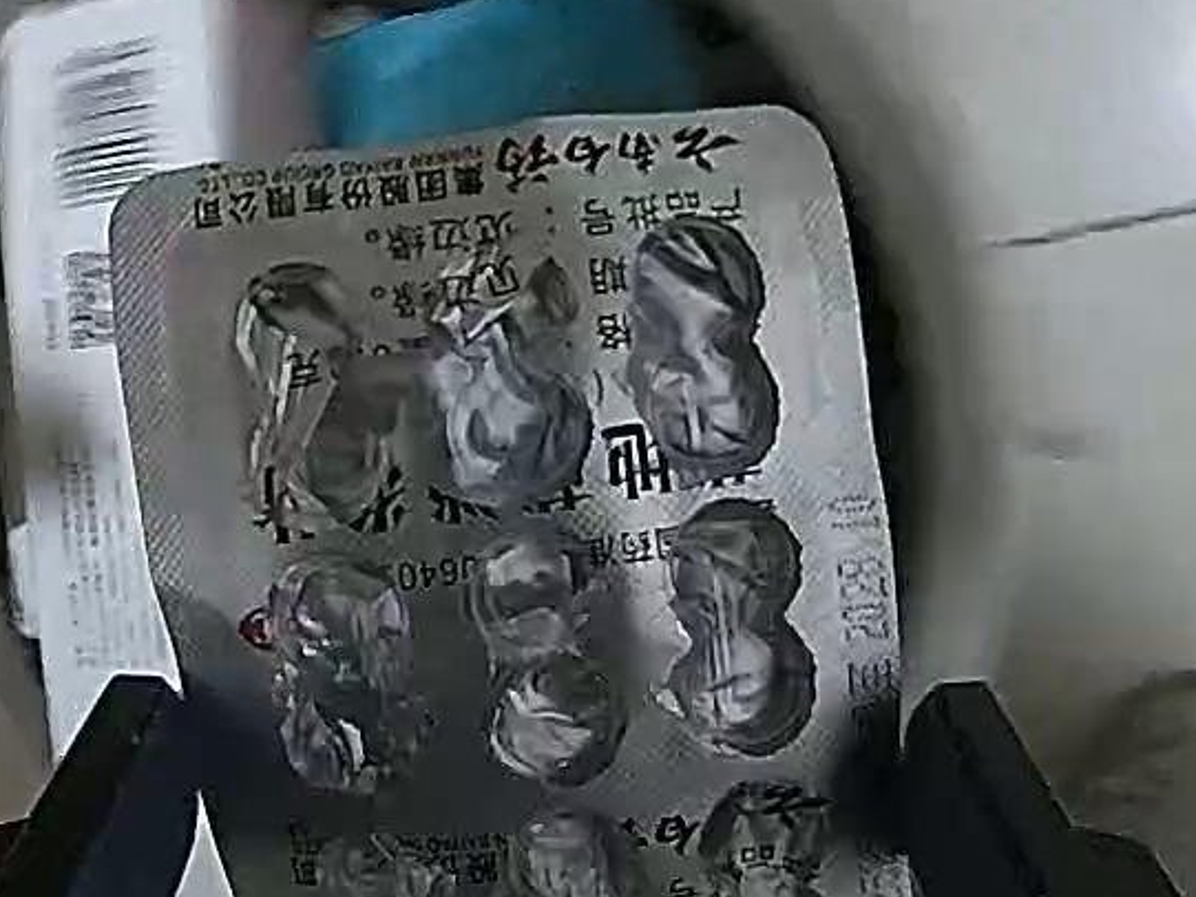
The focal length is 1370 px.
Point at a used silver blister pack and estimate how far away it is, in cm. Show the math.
Pixel: (525, 564)
Opposite edges: (222, 743), (899, 650)
Size in pixels = √((899 − 222)² + (743 − 650)²) = 683 px
Physical size ≈ 5.9 cm
Distance = focal length × physical size ÷ size in pixels = 1370 × 5.9 ÷ 683 = 11.8 cm
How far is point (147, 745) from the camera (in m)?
0.10
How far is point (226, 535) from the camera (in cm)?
11.4
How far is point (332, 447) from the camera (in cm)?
11.2
